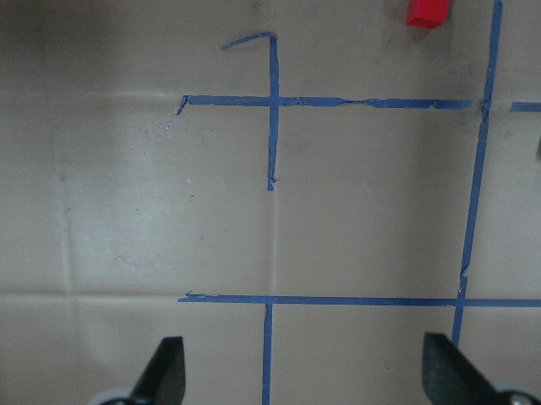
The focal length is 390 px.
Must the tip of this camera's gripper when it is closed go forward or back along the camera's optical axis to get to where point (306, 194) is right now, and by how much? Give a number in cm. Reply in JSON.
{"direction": "forward", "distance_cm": 30.4}

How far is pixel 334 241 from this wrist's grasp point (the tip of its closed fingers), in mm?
323

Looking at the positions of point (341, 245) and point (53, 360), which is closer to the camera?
point (341, 245)

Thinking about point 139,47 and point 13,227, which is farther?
point 13,227

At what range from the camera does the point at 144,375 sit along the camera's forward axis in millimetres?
118

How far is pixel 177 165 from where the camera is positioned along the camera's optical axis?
0.457 meters

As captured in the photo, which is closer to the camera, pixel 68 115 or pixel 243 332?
pixel 68 115

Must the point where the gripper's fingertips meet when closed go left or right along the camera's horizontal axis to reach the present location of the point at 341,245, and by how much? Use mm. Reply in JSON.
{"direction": "right", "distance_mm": 73}

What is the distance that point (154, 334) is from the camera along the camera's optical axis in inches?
19.83

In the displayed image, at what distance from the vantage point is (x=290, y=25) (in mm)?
424

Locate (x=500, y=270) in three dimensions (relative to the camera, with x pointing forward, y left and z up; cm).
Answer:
(48.4, -28.1, -8.4)

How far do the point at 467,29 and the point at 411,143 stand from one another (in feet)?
0.436

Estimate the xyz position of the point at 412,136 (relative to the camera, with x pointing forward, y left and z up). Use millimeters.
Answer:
(449, -161, 76)

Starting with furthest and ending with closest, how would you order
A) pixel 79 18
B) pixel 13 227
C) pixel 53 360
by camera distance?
pixel 53 360 > pixel 13 227 > pixel 79 18

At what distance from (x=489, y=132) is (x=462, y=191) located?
0.072 metres

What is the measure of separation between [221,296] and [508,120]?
0.396m

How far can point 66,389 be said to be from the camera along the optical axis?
20.54 inches

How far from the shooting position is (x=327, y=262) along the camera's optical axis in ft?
1.582

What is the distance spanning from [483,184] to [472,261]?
0.097m

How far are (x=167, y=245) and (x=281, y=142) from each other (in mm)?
186

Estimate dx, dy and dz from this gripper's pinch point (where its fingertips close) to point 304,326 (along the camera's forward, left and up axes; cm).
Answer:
(34.1, -3.0, -10.1)

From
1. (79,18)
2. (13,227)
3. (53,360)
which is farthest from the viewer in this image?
(53,360)

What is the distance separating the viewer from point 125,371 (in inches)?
20.30

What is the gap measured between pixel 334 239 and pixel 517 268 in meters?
0.231

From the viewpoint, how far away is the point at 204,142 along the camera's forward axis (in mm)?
451

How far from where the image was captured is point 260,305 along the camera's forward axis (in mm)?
495

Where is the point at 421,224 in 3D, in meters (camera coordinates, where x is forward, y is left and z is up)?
(0.472, -0.179, -0.027)
